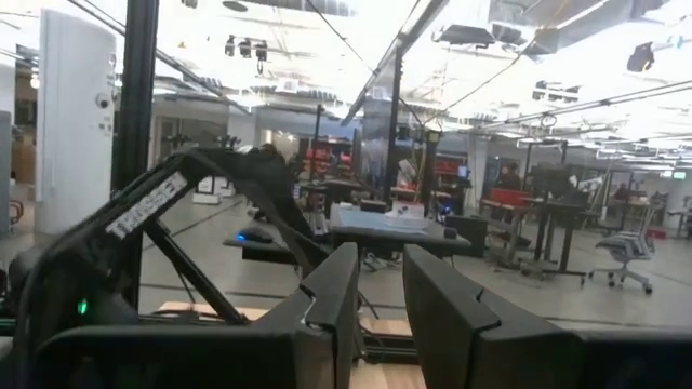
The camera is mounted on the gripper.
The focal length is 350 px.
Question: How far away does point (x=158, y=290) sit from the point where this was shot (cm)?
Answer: Roughly 270.6 cm.

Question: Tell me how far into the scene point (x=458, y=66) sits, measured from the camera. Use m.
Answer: Its depth is about 4.212 m.

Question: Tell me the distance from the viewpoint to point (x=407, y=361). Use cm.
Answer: Close to 63.7 cm.

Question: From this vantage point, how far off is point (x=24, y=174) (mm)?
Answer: Estimated at 3717 mm.

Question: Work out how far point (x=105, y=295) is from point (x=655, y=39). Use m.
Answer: I'd say 5.098 m.

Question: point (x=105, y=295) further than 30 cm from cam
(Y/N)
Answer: Y

